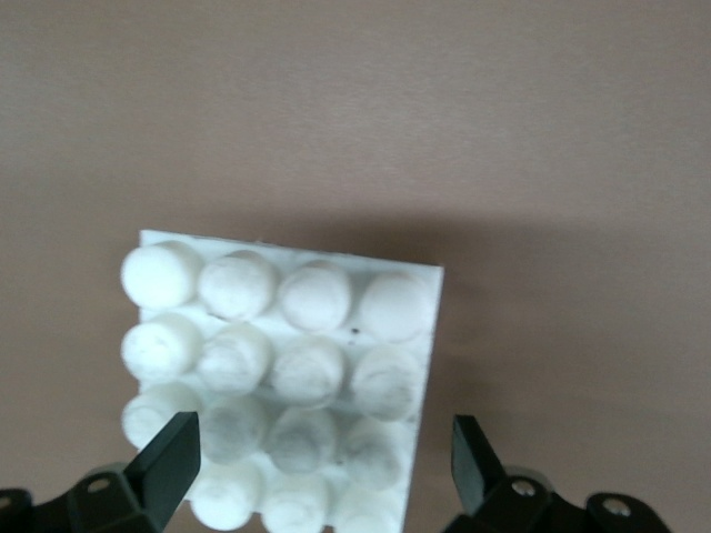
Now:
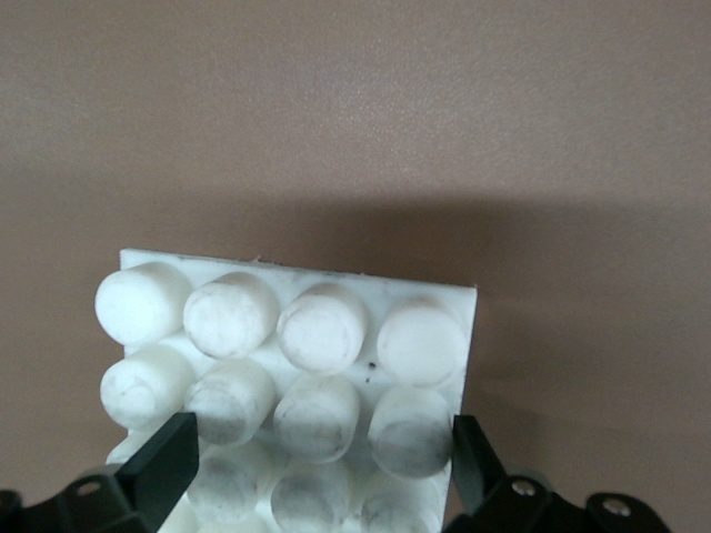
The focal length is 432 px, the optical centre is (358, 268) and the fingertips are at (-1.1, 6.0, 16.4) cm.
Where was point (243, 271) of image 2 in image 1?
[249, 250]
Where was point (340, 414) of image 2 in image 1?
[329, 367]
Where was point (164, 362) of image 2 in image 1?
[180, 326]
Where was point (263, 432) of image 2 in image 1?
[261, 388]
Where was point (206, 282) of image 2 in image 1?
[219, 257]
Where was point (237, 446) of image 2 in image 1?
[240, 396]
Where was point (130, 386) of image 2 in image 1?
[150, 345]
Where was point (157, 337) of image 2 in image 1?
[175, 303]
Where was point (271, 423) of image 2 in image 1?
[269, 378]
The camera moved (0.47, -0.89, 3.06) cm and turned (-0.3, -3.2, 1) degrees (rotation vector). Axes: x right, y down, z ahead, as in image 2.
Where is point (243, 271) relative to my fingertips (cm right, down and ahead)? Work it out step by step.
Match in image 1: (249, 250)
Lens distortion: small
Without the rotation = (249, 250) rotated by (0.3, 3.2, -1) degrees = (274, 250)
Parallax in x = 274 - 243 = 31 px
Pixels from centre = 274 - 358 = -84 px
Depth = (focal length * move right - pixels from centre * move ahead) / parallax = (432 * 0.47 - (-84) * 3.06) / 31 = (203.04 - (-257.04)) / 31 = 460.08 / 31 = 14.8 cm
Right of the camera = (x - centre x) * depth / focal length = (243 - 358) * 14.8 / 432 = -3.9 cm
Down from the camera = (y - centre y) * depth / focal length = (271 - 268) * 14.8 / 432 = 0.1 cm
From the fingertips = (right, down, depth) - fingertips = (-3.9, 0.1, 14.8) - (-1.1, 6.0, 16.4) = (-2.8, -5.9, -1.6) cm
Would the fingertips close on that exact spot? no
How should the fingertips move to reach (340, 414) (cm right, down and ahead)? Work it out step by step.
Match in image 1: (329, 367)
Lens distortion: small
Without the rotation = (329, 367) rotated by (0.3, 3.2, -1) degrees = (355, 365)
Parallax in y = 365 - 414 = -49 px
Pixels from centre = 365 - 268 = 97 px
Depth = (focal length * move down - pixels from centre * move ahead) / parallax = (432 * (-0.89) - 97 * 3.06) / (-49) = (-384.48 - 296.82) / (-49) = -681.3 / (-49) = 13.9 cm
Right of the camera = (x - centre x) * depth / focal length = (340 - 358) * 13.9 / 432 = -0.6 cm
Down from the camera = (y - centre y) * depth / focal length = (414 - 268) * 13.9 / 432 = 4.7 cm
From the fingertips = (right, down, depth) - fingertips = (-0.6, 4.7, 13.9) - (-1.1, 6.0, 16.4) = (0.5, -1.3, -2.5) cm
Would the fingertips close on that exact spot? maybe
